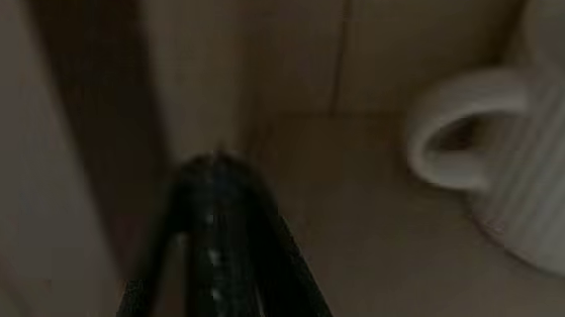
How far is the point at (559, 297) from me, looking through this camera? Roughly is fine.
It's about 300 millimetres away.
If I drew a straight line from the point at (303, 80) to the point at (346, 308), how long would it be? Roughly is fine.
128 millimetres
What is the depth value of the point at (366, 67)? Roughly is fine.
Its depth is about 348 millimetres.
